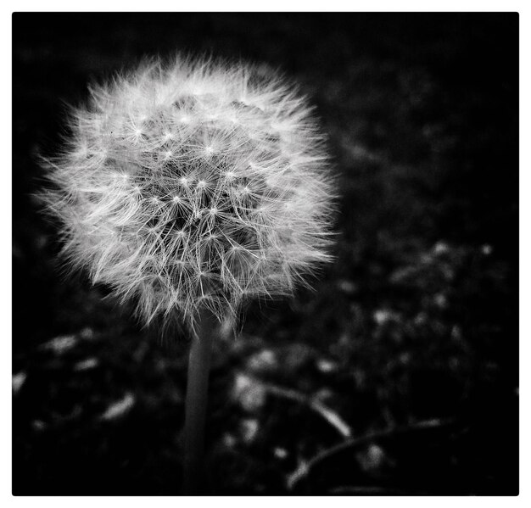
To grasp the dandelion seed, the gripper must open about 1.7 inches.
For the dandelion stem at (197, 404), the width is 0.1 inches.
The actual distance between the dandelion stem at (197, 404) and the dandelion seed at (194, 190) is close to 1.4 inches.
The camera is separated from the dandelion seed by 3.6 inches.
